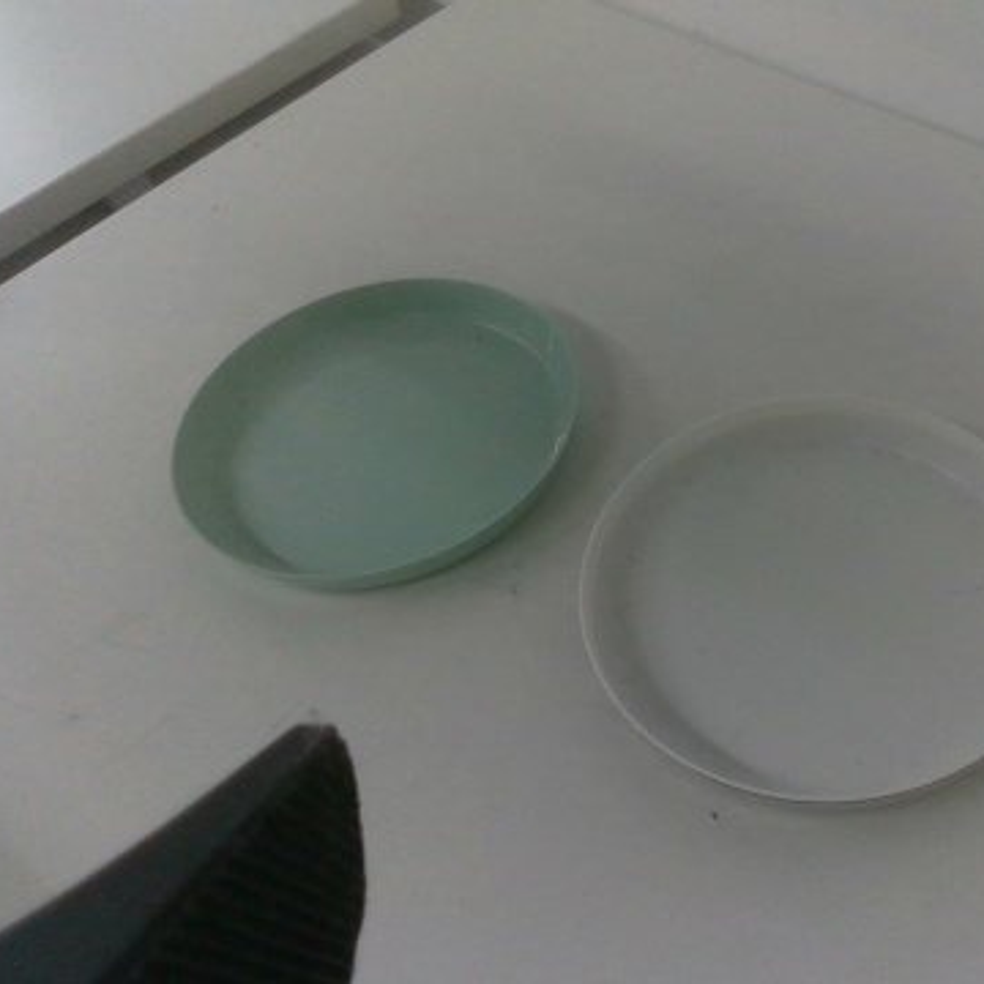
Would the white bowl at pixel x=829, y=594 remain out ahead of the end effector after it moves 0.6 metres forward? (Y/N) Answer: N.
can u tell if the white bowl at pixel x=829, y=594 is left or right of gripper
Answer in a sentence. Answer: Relative to the end effector, the white bowl at pixel x=829, y=594 falls on the right.
